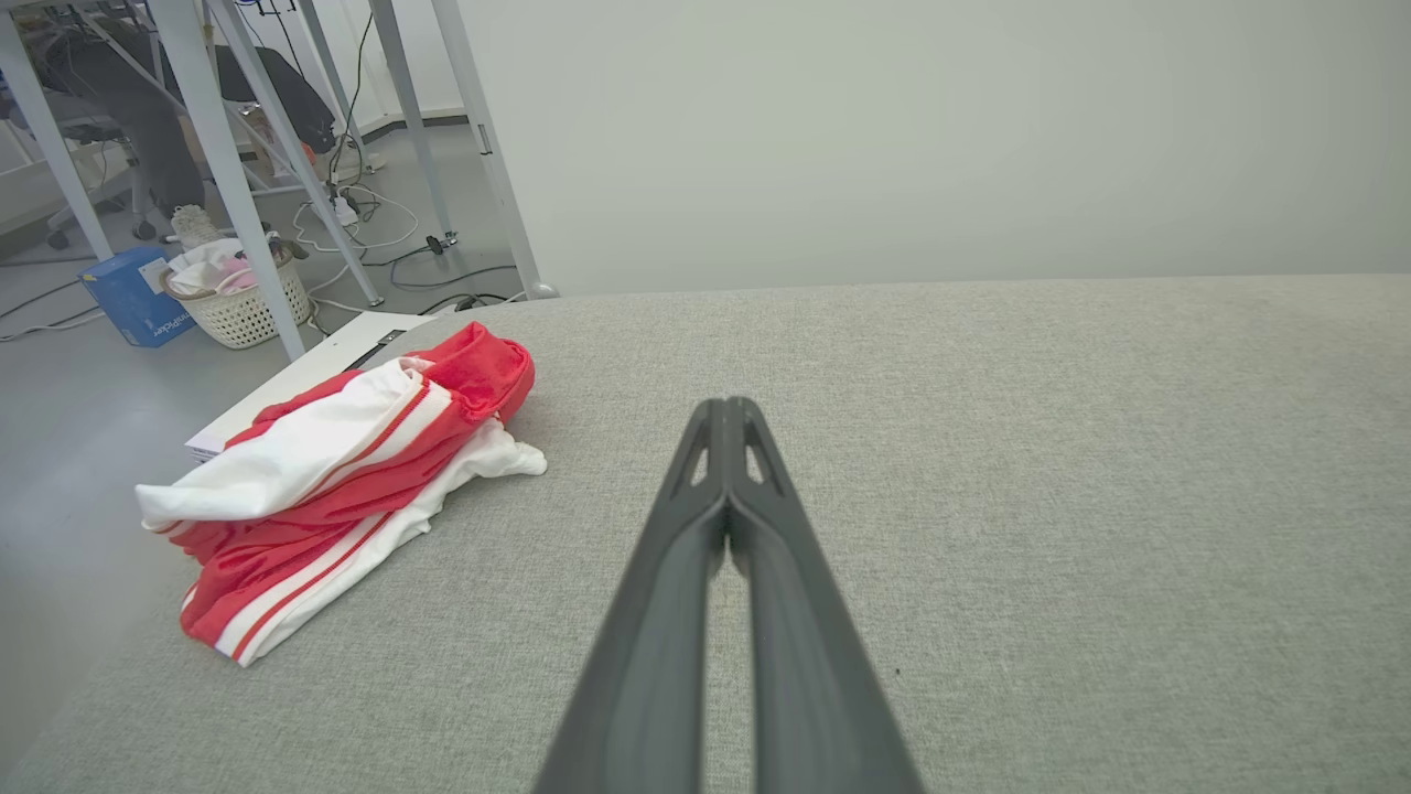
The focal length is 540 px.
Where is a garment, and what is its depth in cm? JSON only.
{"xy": [325, 486], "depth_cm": 24.2}
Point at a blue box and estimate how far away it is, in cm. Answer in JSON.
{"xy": [119, 279], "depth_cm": 112.9}
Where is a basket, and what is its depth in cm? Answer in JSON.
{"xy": [233, 315], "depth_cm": 111.1}
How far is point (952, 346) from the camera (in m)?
0.356
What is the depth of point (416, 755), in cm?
19.8
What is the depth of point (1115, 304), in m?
0.394
